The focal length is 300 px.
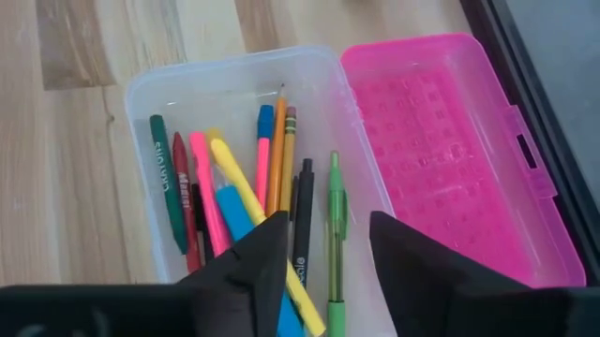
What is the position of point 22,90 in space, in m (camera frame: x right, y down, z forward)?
(-0.172, -0.049, 0.185)

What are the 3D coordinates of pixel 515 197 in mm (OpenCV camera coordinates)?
(173, 22, 245)

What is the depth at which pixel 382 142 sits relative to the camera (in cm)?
23.7

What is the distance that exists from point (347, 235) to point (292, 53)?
0.413 ft

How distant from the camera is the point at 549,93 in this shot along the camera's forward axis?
30.9 cm

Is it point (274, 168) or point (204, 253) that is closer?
point (204, 253)

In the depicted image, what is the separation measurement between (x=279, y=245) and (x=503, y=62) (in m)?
0.291

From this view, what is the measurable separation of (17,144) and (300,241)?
0.178 metres

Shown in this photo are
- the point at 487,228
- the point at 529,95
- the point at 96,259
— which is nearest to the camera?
the point at 96,259

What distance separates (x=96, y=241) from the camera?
0.175 metres

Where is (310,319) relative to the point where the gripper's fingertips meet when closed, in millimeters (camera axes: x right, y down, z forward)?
(-5, 66, 63)

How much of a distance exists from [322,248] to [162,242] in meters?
0.099

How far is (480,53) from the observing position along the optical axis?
249 mm

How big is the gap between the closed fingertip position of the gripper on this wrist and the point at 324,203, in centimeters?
9.9

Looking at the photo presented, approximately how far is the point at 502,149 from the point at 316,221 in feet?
0.551

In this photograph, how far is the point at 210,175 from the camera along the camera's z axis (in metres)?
0.181

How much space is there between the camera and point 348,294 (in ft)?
0.654

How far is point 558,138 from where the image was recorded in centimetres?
26.8

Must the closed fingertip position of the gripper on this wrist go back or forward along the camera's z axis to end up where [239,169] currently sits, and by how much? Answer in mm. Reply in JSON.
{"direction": "forward", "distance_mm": 77}

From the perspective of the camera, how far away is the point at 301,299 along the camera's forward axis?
17.4 centimetres

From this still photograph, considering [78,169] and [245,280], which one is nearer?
[245,280]

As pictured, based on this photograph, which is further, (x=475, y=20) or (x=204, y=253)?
(x=475, y=20)

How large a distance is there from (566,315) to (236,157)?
0.610 ft

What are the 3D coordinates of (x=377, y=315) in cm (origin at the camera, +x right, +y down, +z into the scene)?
(5.0, 9.6, 20.0)

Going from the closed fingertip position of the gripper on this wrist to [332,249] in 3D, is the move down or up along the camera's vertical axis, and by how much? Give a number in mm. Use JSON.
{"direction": "down", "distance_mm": 33}

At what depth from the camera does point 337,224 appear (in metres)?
0.200

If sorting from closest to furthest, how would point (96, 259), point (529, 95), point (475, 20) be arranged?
point (96, 259) → point (529, 95) → point (475, 20)
